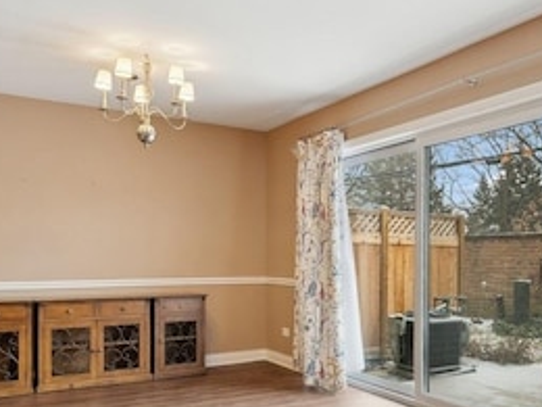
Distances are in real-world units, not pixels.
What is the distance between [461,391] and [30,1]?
147 inches

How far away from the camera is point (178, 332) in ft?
18.2

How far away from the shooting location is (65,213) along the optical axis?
558 cm

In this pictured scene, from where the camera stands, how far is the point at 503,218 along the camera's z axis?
3589 mm

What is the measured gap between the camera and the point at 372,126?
4.79 m

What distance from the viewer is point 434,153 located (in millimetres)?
4251

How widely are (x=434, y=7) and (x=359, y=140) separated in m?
1.71

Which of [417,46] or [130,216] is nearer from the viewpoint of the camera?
[417,46]

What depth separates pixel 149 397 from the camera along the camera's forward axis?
4.65 metres

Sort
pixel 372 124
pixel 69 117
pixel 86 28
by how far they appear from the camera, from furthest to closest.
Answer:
pixel 69 117
pixel 372 124
pixel 86 28

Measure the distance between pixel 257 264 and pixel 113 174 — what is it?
1.80 metres

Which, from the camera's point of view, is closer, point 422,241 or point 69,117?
point 422,241

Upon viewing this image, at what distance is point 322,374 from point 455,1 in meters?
3.18

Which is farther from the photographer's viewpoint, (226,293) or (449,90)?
(226,293)

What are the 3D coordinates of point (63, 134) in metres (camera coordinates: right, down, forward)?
(-1.90, -0.60, 5.64)

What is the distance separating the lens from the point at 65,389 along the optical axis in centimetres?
499

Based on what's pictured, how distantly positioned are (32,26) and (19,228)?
7.15 ft

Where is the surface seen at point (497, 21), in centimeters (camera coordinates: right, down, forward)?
(139, -108, 340)

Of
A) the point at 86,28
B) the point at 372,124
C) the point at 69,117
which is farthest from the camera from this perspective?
the point at 69,117

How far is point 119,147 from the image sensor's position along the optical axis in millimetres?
5847

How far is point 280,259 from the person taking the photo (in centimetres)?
619

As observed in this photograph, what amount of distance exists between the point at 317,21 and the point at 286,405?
2.80 meters

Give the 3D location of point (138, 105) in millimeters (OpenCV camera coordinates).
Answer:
(-925, -680, 4321)
